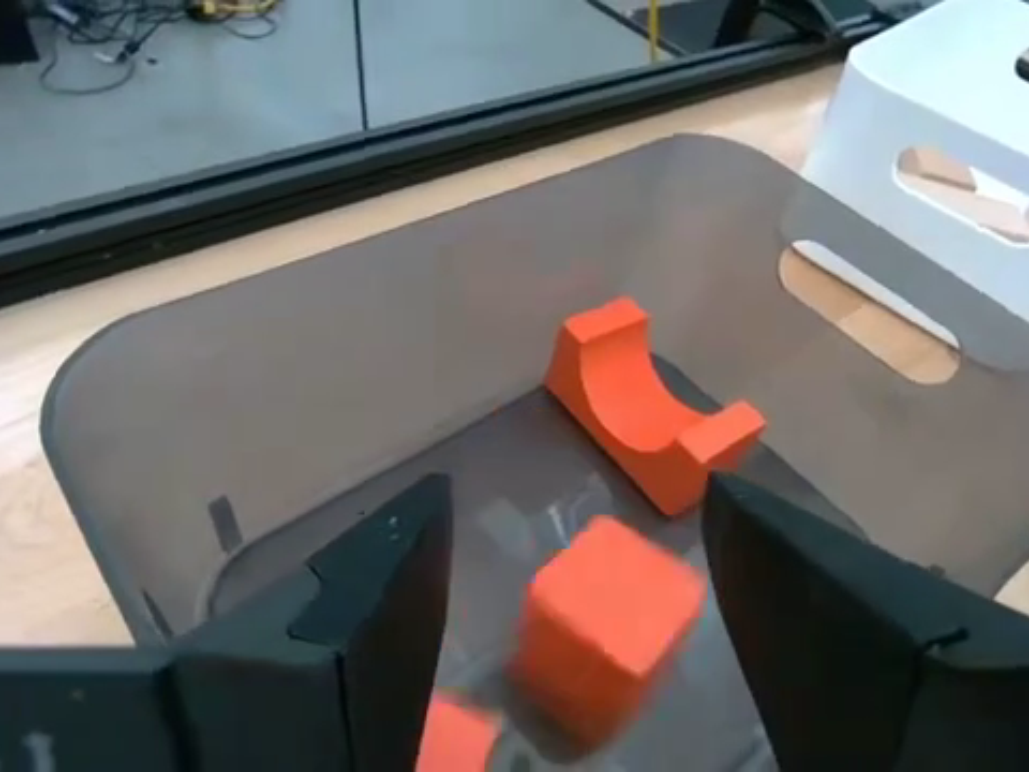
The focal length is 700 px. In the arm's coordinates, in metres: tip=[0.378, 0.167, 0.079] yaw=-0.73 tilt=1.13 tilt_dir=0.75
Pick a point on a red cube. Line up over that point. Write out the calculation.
Red cube: pixel (607, 614)
Going straight down, the gripper lands at: (483, 703)
Offset right in the picture: about 0.019 m
Offset up in the picture: about 0.007 m
Picture right, in the arm's axes = (cos(yaw), sin(yaw)) = (cos(-0.73), sin(-0.73)) = (0.745, -0.667)
Picture up, in the arm's axes = (-sin(yaw), cos(yaw)) = (0.667, 0.745)
Move = offset right * picture right + offset up * picture up = 0.019 * (0.745, -0.667) + 0.007 * (0.667, 0.745) = (0.019, -0.007) m
Goal = tip + move = (0.378, 0.167) + (0.019, -0.007) = (0.397, 0.160) m
Length of the move = sqrt(0.019^2 + (-0.007)^2) = 0.02025 m
Lined up before moving (within 0.02 m)? 0.02025 >= 0.02, so no
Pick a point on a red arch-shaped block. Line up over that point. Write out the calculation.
Red arch-shaped block: pixel (642, 402)
Going straight down, the gripper lands at: (483, 703)
Offset right in the picture: about 0.043 m
Offset up in the picture: about 0.085 m
Picture right, in the arm's axes = (cos(yaw), sin(yaw)) = (cos(-0.73), sin(-0.73)) = (0.745, -0.667)
Picture up, in the arm's axes = (-sin(yaw), cos(yaw)) = (0.667, 0.745)
Move = offset right * picture right + offset up * picture up = 0.043 * (0.745, -0.667) + 0.085 * (0.667, 0.745) = (0.089, 0.035) m
Goal = tip + move = (0.378, 0.167) + (0.089, 0.035) = (0.467, 0.202) m
Length of the move = sqrt(0.089^2 + 0.035^2) = 0.096 m
Lined up before moving (within 0.02 m)? 0.096 >= 0.02, so no
